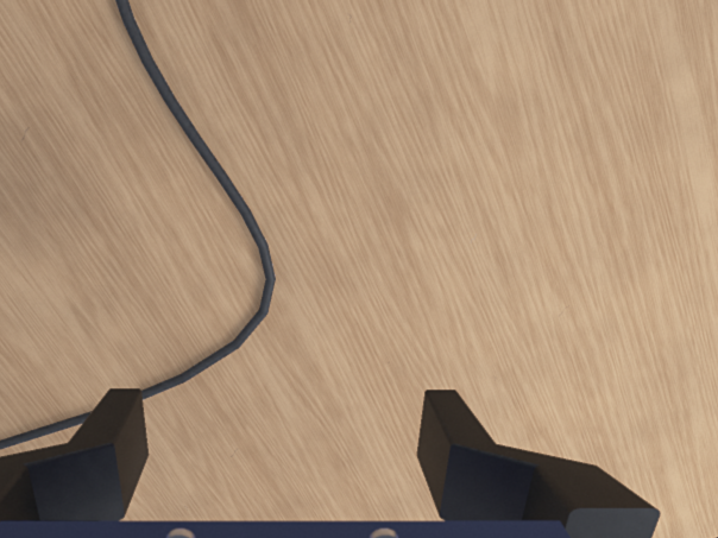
Query: From the tips of the fingers, how far forward along the approach axis is the surface at (640, 54)?
Result: ~0.125 m.
Query: How far apart sideways are the gripper tips and the surface at (710, 298), and in what direction?
Result: Right: 0.223 m.
Query: In the end effector's frame, what is the left/right and up/down move toward the surface at (640, 54)?
Result: Right: 0.157 m and up: 0.101 m.
Query: How much lateral travel brings the tool tip in line with the surface at (189, 361)?
Result: Left: 0.051 m.
Query: What advance is still needed to bring the fingertips level with the surface at (189, 361)?
Result: ~0.120 m.
